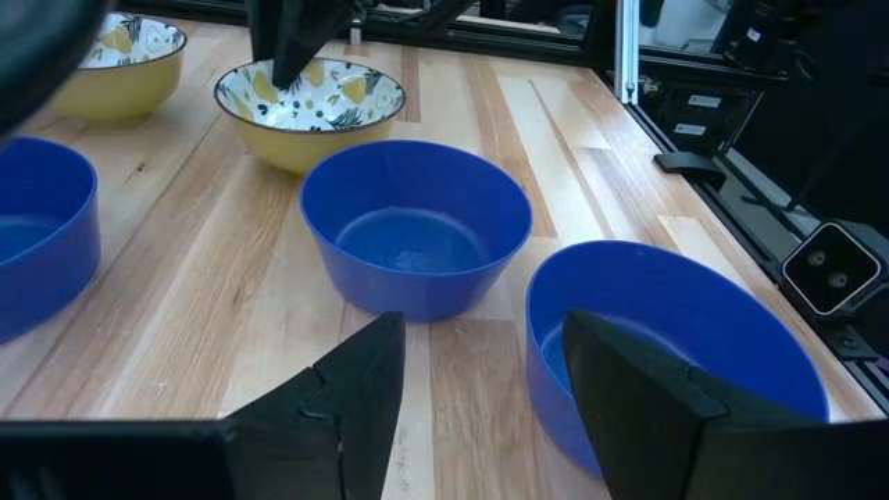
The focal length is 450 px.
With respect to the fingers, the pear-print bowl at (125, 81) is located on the left.
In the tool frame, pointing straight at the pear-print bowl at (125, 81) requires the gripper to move up.
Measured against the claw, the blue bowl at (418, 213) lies left.
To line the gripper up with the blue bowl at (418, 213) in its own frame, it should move 3.0 cm left and 2.0 cm down.
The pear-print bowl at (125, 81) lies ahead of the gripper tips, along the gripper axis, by 22.3 cm.
